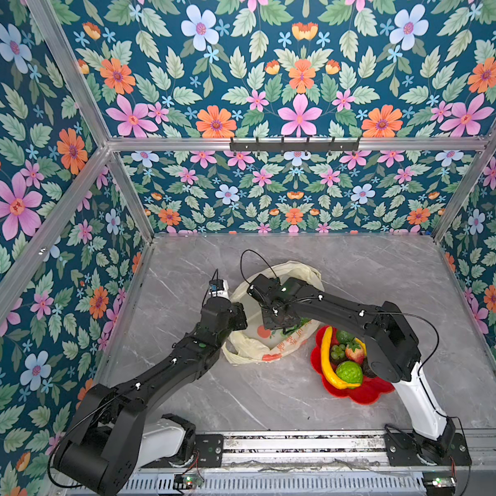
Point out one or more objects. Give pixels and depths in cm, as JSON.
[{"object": "yellow fake banana", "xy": [332, 375], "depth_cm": 82.2}, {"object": "black hook rail", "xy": [282, 146], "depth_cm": 93.2}, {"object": "aluminium base rail", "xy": [327, 447], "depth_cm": 76.8}]
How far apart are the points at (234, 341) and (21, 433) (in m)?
0.51
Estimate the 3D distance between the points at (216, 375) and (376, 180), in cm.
84.3
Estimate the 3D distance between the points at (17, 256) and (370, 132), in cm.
98.0
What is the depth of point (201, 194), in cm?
111.5
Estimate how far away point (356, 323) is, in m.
0.56
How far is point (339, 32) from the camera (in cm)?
73.3
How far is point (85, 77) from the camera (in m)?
0.81
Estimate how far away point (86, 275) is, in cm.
90.0
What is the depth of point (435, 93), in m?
0.85
